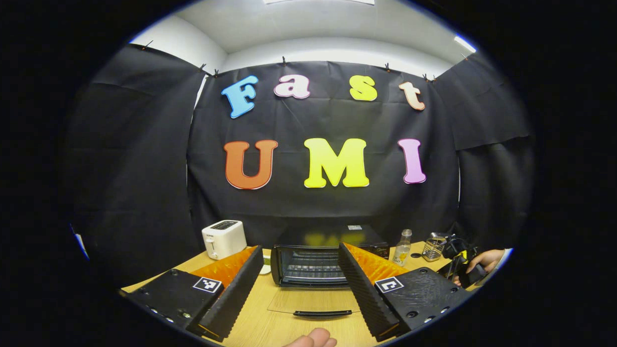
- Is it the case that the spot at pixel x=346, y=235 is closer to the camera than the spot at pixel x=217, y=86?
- Yep
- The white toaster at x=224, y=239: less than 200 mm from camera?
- Nope
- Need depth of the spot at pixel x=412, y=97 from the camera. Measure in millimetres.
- Around 749 mm
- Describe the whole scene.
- A fisheye view shows a light wooden table in front of black curtains decorated with large colourful letters. On the table are a black toaster oven with its door lowered, a white appliance and some clear glass containers. The black and orange jaws of a gripper reach in from both sides, and parts of people's hands are visible near the bottom and right edges.
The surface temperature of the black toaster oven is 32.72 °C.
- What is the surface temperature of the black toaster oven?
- The surface temperature of the black toaster oven is 32.72 °C.
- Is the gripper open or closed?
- It is open.
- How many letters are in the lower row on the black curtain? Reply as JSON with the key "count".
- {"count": 3}
